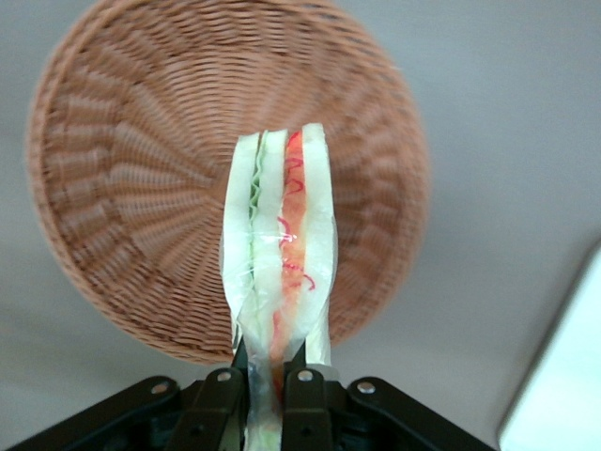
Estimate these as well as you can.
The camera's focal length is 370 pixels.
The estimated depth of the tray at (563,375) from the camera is 35.1 centimetres.
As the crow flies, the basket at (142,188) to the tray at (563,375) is 43.0 centimetres.
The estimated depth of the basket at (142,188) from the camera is 31.1 centimetres.
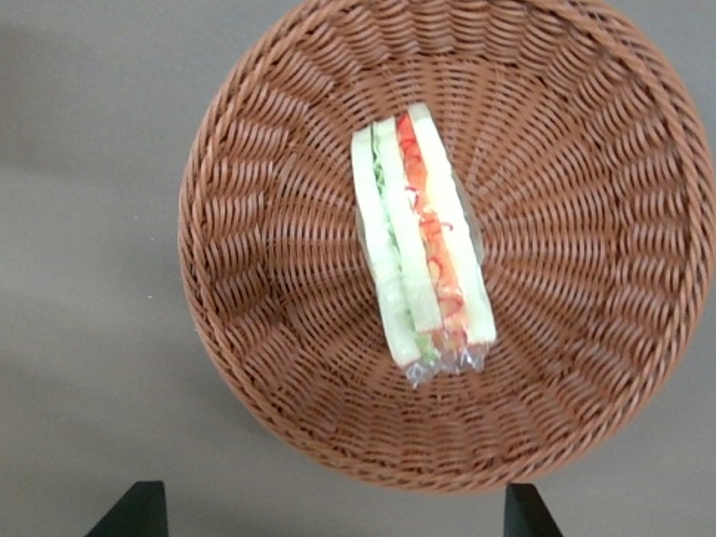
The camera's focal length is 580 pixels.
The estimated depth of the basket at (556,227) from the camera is 33.9 centimetres.
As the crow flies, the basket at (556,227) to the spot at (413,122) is 10.8 centimetres.
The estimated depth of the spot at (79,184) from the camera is 37.7 centimetres.
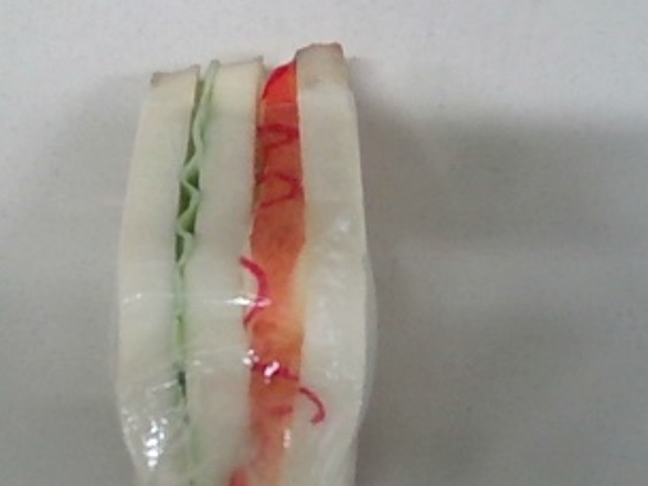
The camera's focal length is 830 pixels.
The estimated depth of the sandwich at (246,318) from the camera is 15.5 centimetres.
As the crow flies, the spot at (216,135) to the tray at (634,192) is 11.1 centimetres.
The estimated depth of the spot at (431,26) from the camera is 20.8 centimetres.
